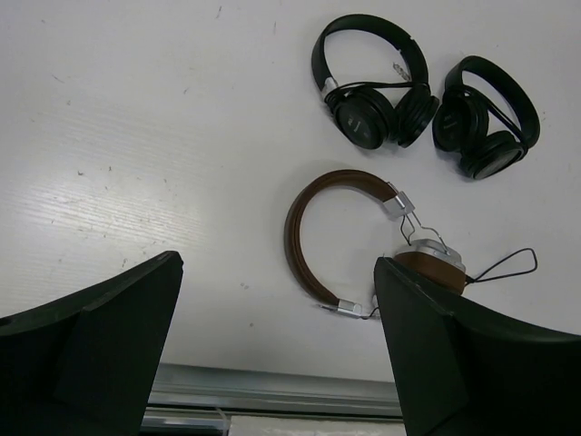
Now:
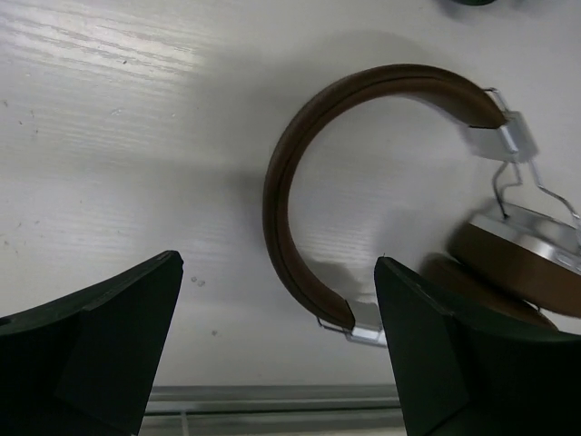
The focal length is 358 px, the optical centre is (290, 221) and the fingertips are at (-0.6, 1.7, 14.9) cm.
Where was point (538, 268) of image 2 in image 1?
[427, 260]
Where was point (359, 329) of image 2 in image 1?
[342, 305]
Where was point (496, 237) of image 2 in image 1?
[407, 252]
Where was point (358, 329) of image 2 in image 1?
[341, 307]
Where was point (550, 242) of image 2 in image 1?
[432, 248]
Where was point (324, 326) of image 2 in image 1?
[321, 306]
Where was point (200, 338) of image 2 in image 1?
[241, 329]
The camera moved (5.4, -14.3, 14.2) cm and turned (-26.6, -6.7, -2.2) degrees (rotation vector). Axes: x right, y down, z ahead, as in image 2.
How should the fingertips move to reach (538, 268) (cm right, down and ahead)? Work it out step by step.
In image 1: (427, 260)
Lens distortion: small
Corrected for the turn = (427, 260) rotated by (26.6, 6.7, 2.2) degrees = (490, 92)
Shift in y = 92 - 268 = -176 px
Pixels from centre = 92 - 221 = -129 px
Depth = (focal length * move down - pixels from centre * move ahead) / shift = (358 * (-14.3) - (-129) * 14.2) / (-176) = (-5119.4 - (-1831.8)) / (-176) = -3287.6 / (-176) = 18.7 cm
Right of the camera ≈ 13.2 cm
Down from the camera ≈ 2.5 cm
From the fingertips = (right, down, depth) - fingertips = (13.2, 2.5, 18.7) - (-0.6, 1.7, 14.9) = (13.8, 0.8, 3.8) cm
If I closed now, would that point be between the fingertips? no
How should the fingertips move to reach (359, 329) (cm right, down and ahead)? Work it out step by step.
In image 1: (342, 305)
Lens distortion: small
Corrected for the turn = (342, 305) rotated by (26.6, 6.7, 2.2) degrees = (386, 138)
Shift in y = 138 - 329 = -191 px
Pixels from centre = 138 - 221 = -83 px
Depth = (focal length * move down - pixels from centre * move ahead) / shift = (358 * (-14.3) - (-83) * 14.2) / (-191) = (-5119.4 - (-1178.6)) / (-191) = -3940.8 / (-191) = 20.6 cm
Right of the camera = (x - centre x) * depth / focal length = (359 - 290) * 20.6 / 358 = 4.0 cm
Down from the camera = (y - centre y) * depth / focal length = (329 - 221) * 20.6 / 358 = 6.2 cm
From the fingertips = (right, down, depth) - fingertips = (4.0, 6.2, 20.6) - (-0.6, 1.7, 14.9) = (4.6, 4.5, 5.7) cm
If I closed now, would that point be between the fingertips? no
